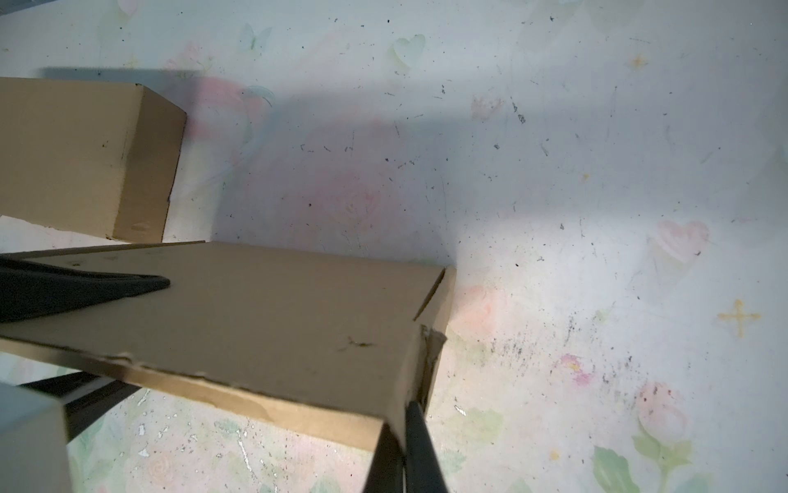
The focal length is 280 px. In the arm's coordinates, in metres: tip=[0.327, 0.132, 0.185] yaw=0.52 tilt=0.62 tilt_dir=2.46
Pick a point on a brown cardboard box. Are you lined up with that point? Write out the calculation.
Brown cardboard box: at (91, 139)
Spot straight below the gripper: (444, 336)
Gap right in the picture ~ -0.381 m
Gap up in the picture ~ 0.201 m
Picture right, in the arm's axes = (cos(yaw), sin(yaw)) = (cos(0.52), sin(0.52)) = (0.868, 0.497)
Picture up, in the arm's axes = (-sin(yaw), cos(yaw)) = (-0.497, 0.868)
Move = gap right * picture right + gap up * picture up = -0.381 * (0.868, 0.497) + 0.201 * (-0.497, 0.868) = (-0.431, -0.015) m
New position = tip + move = (0.327, 0.132) + (-0.431, -0.015) = (-0.104, 0.117) m
Distance to move = sqrt((-0.431)**2 + (-0.015)**2) = 0.431 m
Lined up (within 0.02 m)? 0.431 >= 0.02, so no
